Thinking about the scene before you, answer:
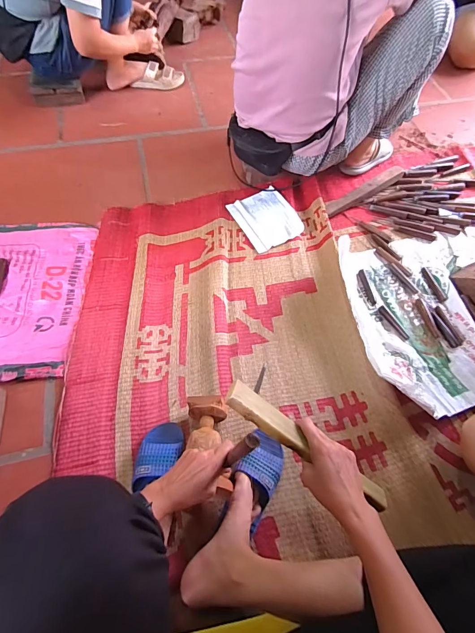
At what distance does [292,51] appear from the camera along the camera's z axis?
0.788 meters

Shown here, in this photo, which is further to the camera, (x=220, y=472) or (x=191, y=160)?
(x=191, y=160)

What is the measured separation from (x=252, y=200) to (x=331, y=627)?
0.999 meters

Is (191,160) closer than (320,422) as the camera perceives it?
No

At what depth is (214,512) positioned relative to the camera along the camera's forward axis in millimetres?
666

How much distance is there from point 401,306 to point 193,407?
0.596 m

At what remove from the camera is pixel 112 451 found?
71.2 centimetres

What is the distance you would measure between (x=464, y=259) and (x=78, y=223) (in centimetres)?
109.5

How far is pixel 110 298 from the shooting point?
885 millimetres

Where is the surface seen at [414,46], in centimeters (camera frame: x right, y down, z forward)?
(41.5, -63.2, 82.8)

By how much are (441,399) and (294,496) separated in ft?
1.278

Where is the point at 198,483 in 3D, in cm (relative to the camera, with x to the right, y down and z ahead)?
(-5.8, 25.1, 53.2)

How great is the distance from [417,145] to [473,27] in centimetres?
61.1

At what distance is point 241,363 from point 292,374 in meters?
0.121

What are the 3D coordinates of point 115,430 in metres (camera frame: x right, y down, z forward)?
(-0.252, 0.237, 0.734)

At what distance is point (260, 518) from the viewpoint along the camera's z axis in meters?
0.656

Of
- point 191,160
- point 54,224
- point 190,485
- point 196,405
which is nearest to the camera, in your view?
point 190,485

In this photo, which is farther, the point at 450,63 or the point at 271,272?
the point at 450,63

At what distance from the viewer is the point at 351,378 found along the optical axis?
82.1 cm

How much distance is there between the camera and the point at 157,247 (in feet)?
3.222

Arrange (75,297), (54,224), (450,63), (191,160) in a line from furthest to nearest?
(450,63) > (191,160) > (54,224) > (75,297)

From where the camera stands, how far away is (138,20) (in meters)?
1.405

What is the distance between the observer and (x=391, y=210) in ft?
3.558
